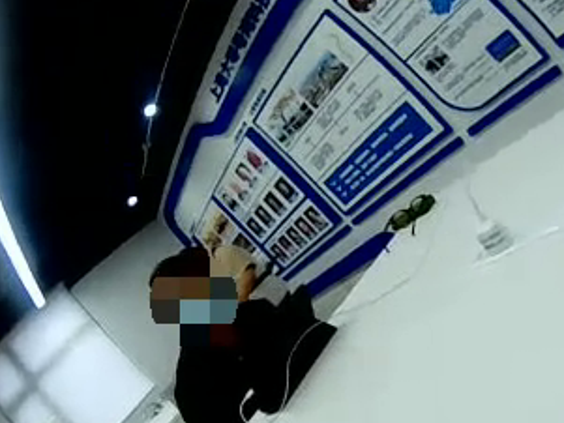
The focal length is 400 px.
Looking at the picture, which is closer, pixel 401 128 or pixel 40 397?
pixel 401 128

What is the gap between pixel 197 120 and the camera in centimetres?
356.3

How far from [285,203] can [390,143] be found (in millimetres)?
1230

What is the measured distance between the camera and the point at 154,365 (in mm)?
4243

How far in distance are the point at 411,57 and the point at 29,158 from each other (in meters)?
3.012

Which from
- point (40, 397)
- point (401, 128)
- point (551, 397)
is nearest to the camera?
point (551, 397)

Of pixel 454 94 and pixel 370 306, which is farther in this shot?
pixel 454 94

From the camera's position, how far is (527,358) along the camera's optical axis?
0.252 metres

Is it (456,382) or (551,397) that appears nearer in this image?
(551,397)

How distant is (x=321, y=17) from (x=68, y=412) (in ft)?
14.822

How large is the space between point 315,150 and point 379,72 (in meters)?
0.850

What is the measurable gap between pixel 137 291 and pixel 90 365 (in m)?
1.103

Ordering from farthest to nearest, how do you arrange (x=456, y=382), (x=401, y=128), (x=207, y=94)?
(x=207, y=94) > (x=401, y=128) > (x=456, y=382)

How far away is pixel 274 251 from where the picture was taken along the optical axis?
3.972 m

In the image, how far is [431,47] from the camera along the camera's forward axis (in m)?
1.982

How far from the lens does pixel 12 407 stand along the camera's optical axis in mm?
3378

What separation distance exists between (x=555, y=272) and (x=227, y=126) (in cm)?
323.4

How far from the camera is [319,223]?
3.354 metres

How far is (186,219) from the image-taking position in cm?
469.5

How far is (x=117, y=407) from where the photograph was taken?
3.839 m

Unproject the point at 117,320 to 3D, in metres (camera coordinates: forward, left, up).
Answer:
(4.363, 2.030, -1.228)

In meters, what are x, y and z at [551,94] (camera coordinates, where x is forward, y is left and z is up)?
(1.669, -1.365, 0.707)

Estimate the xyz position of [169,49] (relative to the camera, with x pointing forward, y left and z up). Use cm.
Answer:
(306.0, 95.5, 140.4)
